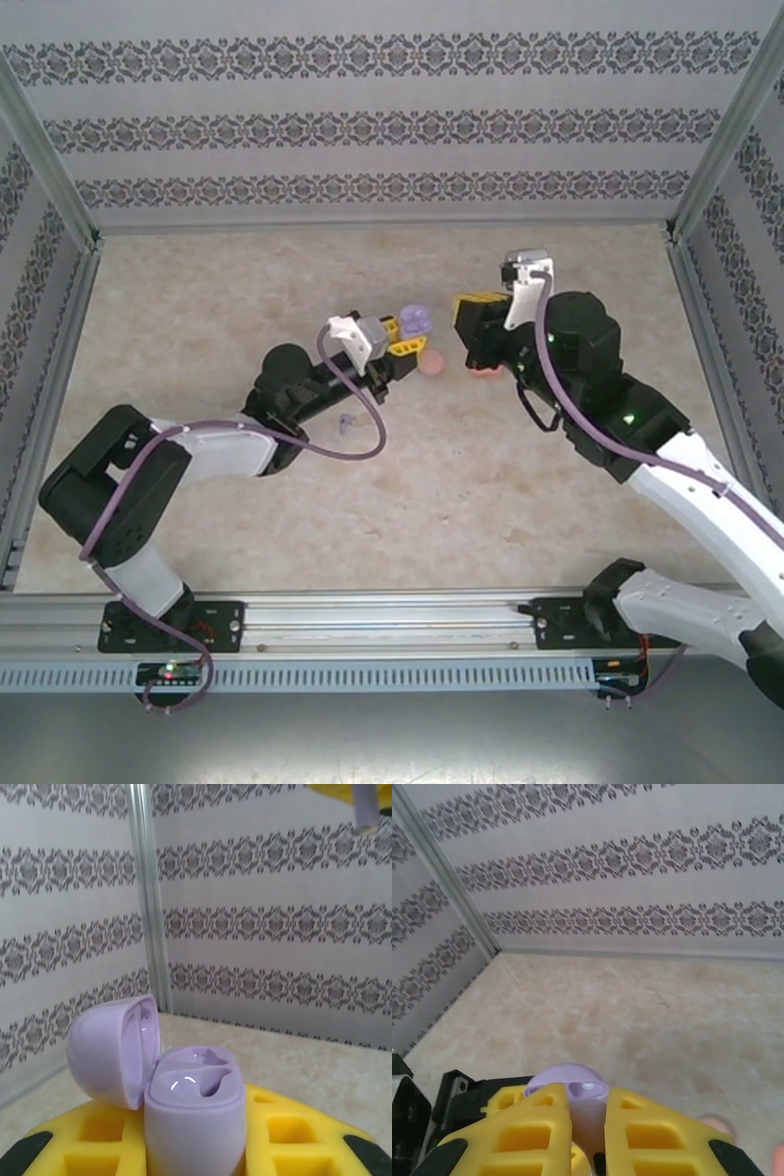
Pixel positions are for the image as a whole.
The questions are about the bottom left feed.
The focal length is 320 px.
Is it more than 0.03 meters from the camera to the purple charging case @ [193, 1112]?
Yep
Can you tell if the lid @ [115, 1049] is more than 0.14 meters away from the camera?
Nope
Determine whether point [152, 852] or point [87, 878] is closer to the camera.
Point [87, 878]
